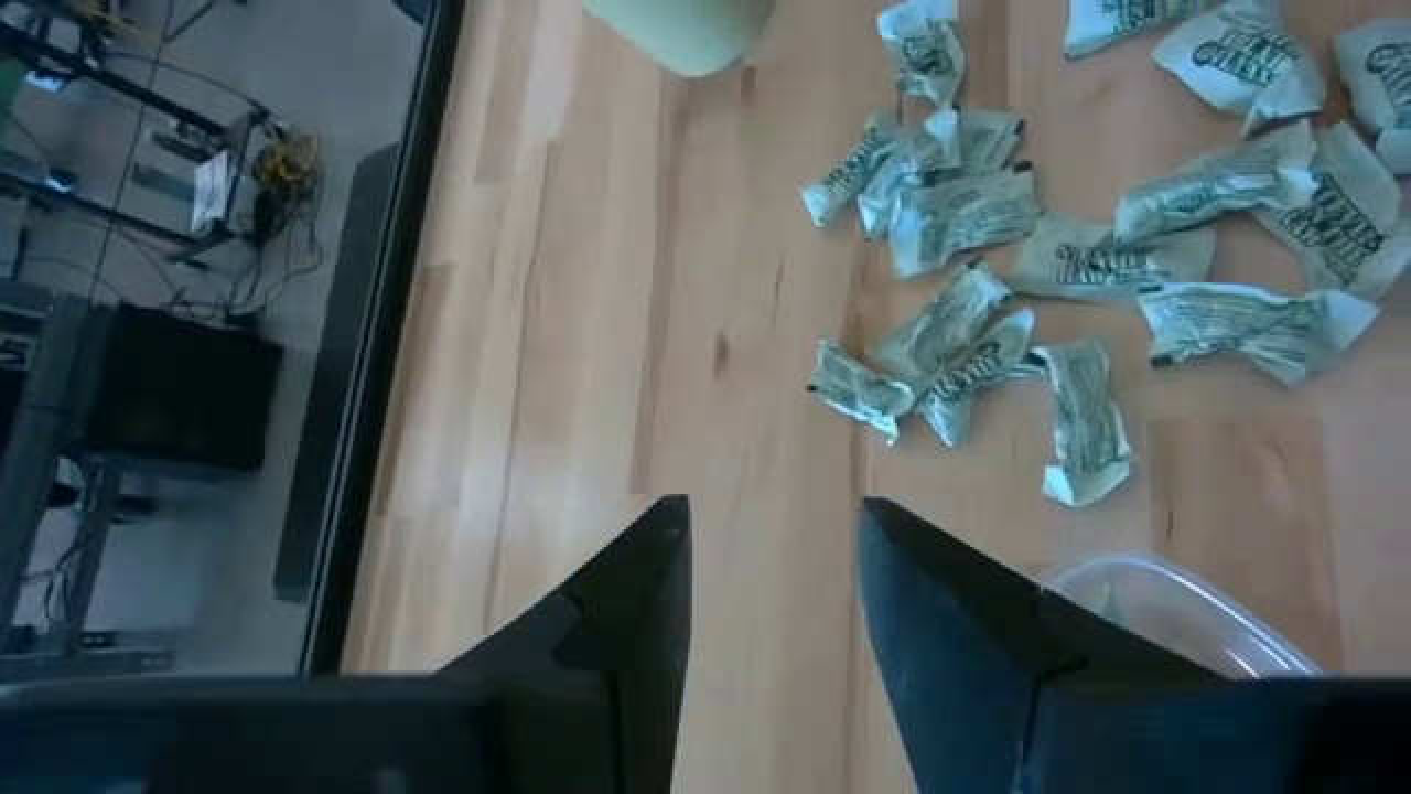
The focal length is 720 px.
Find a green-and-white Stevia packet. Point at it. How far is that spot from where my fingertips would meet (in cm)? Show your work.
Where the fingertips would meet: pixel (778, 528), depth: about 11.0 cm
Green-and-white Stevia packet: pixel (1090, 473), depth: about 23.0 cm
Forward = object depth - fingertip depth = 23.0 - 11.0 = 12.0 cm
Right of the fingertips: about 11.2 cm
Down from the fingertips: about 0.4 cm
Straight-line distance = sqrt(forward^2 + right^2 + down^2) = sqrt(12.0^2 + 11.2^2 + 0.4^2) = 16.4 cm
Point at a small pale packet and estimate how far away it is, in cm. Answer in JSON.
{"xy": [1207, 318], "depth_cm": 21.5}
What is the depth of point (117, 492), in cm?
253.6
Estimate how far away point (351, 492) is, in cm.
46.9
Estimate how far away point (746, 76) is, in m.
0.363
